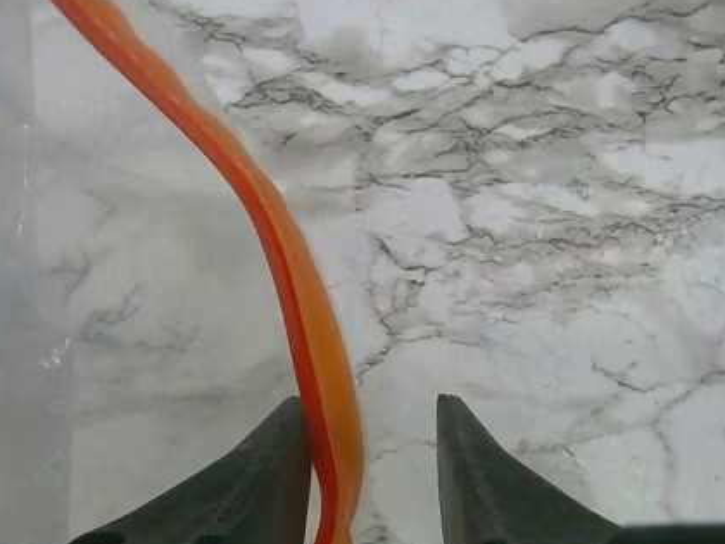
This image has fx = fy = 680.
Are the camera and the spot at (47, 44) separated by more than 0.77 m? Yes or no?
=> No.
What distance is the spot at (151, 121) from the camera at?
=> It's about 0.308 m away.
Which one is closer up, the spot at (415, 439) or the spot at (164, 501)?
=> the spot at (164, 501)
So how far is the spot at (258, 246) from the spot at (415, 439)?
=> 0.110 m
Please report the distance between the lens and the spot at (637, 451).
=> 0.292 m, roughly.
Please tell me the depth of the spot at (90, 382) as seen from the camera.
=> Approximately 0.305 m.
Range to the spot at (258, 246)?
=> That's 0.304 m.
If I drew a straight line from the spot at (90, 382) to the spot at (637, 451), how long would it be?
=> About 0.247 m.
